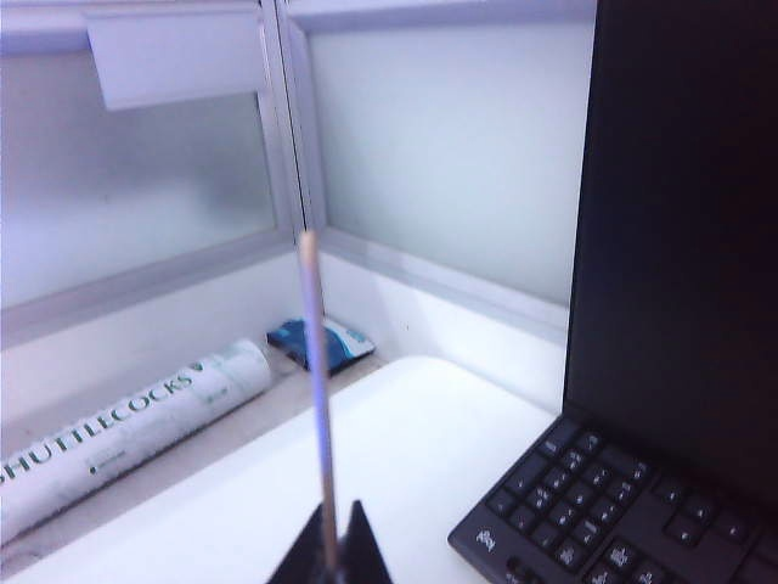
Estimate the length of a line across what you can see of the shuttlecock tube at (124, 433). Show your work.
Actual span: about 6.3 cm
Edge pixels: (109, 408), (142, 463)
Span in pixels = sqrt((142 - 109)^2 + (463 - 408)^2) = 64 px
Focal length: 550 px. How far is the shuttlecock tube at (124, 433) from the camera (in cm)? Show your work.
Distance from the camera = focal length * actual span / span in pixels = 550 * 6.3 / 64 = 54.1 cm
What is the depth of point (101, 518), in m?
0.50
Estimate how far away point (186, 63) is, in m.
0.59
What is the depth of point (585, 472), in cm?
39.0
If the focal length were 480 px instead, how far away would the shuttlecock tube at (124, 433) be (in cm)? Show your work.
Distance from the camera = focal length * actual span / span in pixels = 480 * 6.3 / 64 = 47.2 cm
